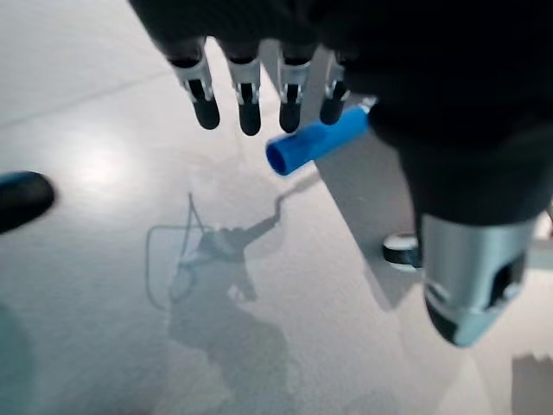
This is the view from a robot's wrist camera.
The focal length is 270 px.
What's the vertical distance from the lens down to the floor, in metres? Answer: 0.471
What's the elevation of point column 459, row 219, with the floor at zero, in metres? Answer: 0.401
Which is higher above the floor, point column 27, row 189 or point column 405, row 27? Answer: point column 405, row 27
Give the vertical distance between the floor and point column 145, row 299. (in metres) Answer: 0.000
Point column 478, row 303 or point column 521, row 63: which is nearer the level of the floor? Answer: point column 478, row 303
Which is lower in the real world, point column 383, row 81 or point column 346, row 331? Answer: point column 346, row 331
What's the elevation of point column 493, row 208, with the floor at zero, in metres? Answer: 0.413
